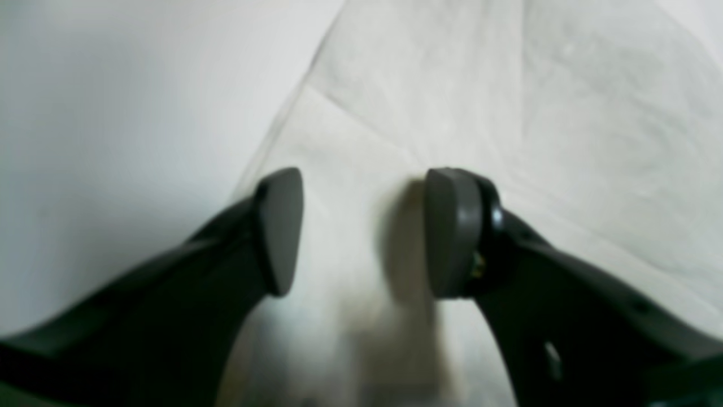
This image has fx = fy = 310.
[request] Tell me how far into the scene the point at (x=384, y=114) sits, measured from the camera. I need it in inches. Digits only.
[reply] 5.4
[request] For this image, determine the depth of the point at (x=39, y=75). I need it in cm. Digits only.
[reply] 12.1
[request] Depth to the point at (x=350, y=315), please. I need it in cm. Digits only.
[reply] 13.3
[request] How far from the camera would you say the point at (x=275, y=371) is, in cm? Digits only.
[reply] 13.1
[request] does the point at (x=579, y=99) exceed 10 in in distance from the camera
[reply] no
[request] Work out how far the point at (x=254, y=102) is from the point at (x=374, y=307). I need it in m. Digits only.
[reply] 0.101
